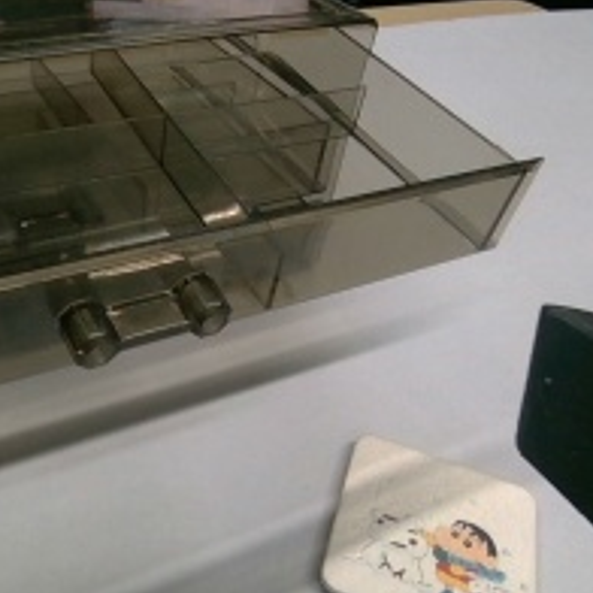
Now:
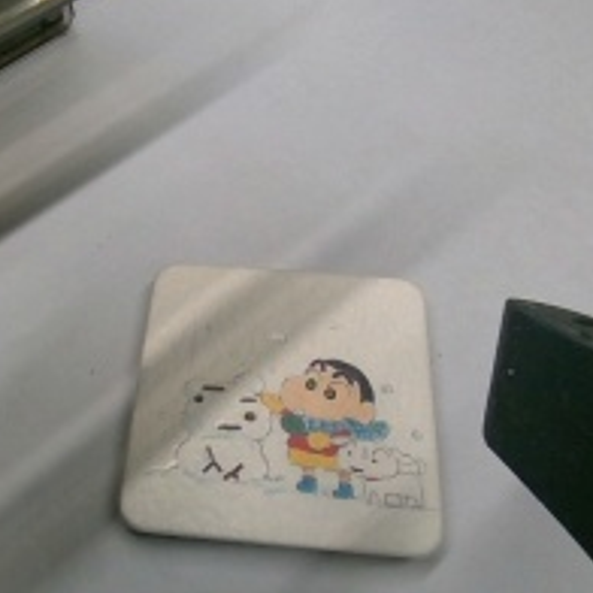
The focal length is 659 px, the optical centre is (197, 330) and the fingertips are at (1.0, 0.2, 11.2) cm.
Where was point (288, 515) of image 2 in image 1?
out of view
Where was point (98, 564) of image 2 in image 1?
out of view
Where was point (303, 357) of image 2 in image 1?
[451, 515]
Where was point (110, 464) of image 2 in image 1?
[314, 546]
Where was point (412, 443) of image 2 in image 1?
[520, 591]
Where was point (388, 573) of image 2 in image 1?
out of view
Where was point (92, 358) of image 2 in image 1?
[307, 478]
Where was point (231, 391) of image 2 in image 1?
[402, 523]
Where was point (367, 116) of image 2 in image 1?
[507, 378]
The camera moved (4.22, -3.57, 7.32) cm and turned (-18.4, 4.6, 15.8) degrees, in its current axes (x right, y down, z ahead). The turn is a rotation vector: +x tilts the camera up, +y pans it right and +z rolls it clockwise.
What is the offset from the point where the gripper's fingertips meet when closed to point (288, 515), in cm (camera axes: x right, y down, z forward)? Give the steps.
Match in image 1: out of view, so can't triangulate
Estimated depth ~ 12.1 cm
Right of the camera = (x - centre x) * depth / focal length = (288 - 197) * 12.1 / 659 = 1.7 cm
Down from the camera = (y - centre y) * depth / focal length = (515 - 330) * 12.1 / 659 = 3.4 cm
Offset = (right, down, depth) - fingertips = (1.7, 3.4, 12.1) - (1.0, 0.2, 11.2) = (0.7, 3.2, 0.9) cm
Between the fingers? no
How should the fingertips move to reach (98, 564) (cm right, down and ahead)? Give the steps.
Match in image 1: out of view, so can't triangulate
Estimated depth ~ 11.9 cm
Right of the camera = (x - centre x) * depth / focal length = (98 - 197) * 11.9 / 659 = -1.8 cm
Down from the camera = (y - centre y) * depth / focal length = (564 - 330) * 11.9 / 659 = 4.2 cm
Offset = (right, down, depth) - fingertips = (-1.8, 4.2, 11.9) - (1.0, 0.2, 11.2) = (-2.8, 4.0, 0.7) cm
Between the fingers? no
